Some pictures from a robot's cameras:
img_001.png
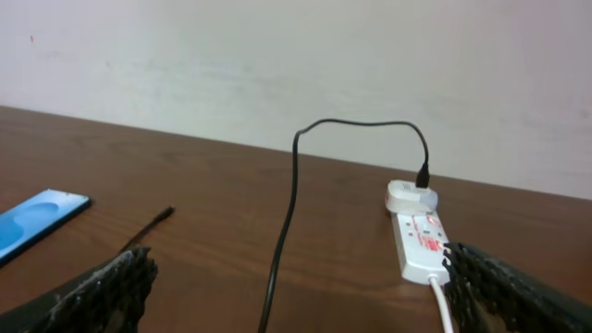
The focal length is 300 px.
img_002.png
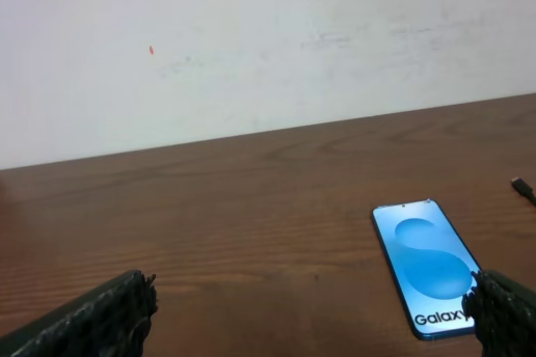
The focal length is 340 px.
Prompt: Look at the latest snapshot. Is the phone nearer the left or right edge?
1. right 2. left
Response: 1.

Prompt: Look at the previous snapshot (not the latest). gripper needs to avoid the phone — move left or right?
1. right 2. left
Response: 1.

